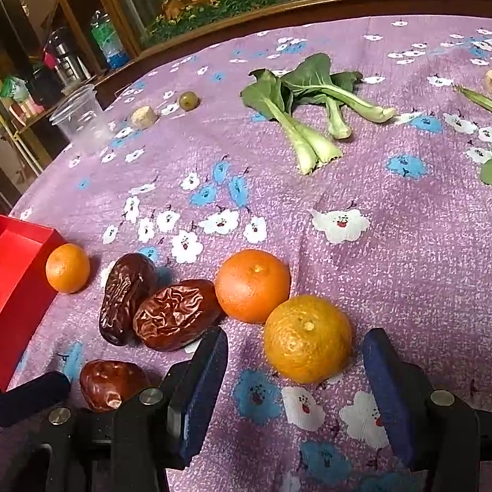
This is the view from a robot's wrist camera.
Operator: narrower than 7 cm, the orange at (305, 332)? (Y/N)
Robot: Y.
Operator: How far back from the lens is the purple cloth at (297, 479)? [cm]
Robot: 8.9 cm.
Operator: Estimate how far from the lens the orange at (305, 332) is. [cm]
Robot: 10.8 cm.
